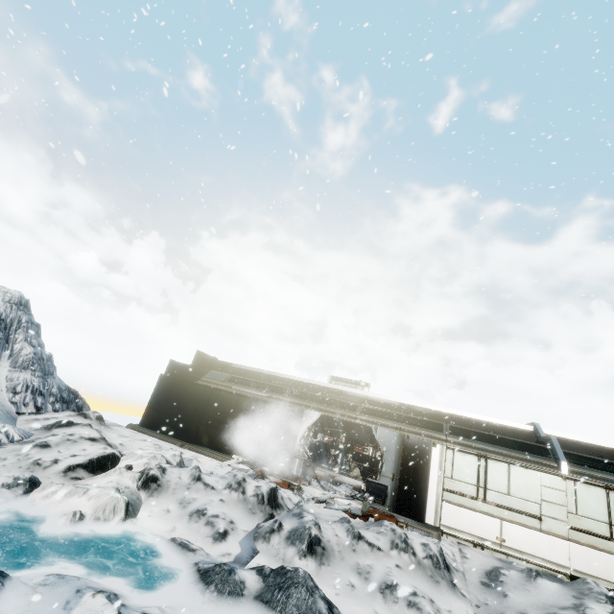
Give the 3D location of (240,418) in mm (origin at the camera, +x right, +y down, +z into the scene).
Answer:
(-3127, 5242, 14398)

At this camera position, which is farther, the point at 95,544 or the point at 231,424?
the point at 231,424

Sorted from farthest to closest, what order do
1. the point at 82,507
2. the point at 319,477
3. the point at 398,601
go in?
1. the point at 319,477
2. the point at 82,507
3. the point at 398,601

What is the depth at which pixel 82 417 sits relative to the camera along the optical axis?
13102 millimetres

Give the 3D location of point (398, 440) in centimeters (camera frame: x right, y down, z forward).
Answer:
(358, 522, 1198)

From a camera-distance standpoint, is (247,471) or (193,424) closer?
(247,471)

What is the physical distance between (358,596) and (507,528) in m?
6.58

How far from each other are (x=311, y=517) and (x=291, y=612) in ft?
10.5

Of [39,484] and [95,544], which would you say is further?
[39,484]

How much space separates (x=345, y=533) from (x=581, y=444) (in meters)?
11.0

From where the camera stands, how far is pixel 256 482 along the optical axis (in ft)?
32.7

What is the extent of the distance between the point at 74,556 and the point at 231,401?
8.91 m

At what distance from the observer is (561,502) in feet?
32.6

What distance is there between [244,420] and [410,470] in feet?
24.3

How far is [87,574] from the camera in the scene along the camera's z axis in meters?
5.47

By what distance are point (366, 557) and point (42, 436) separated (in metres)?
11.3

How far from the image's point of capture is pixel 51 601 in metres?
4.40

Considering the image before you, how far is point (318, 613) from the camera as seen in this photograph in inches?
217

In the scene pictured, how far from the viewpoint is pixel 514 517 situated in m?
10.1

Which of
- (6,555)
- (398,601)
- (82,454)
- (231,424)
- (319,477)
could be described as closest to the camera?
(6,555)

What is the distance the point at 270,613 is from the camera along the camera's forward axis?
546 centimetres

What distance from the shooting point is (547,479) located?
1029 cm

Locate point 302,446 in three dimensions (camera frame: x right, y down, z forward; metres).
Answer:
(-0.18, 5.73, 12.59)
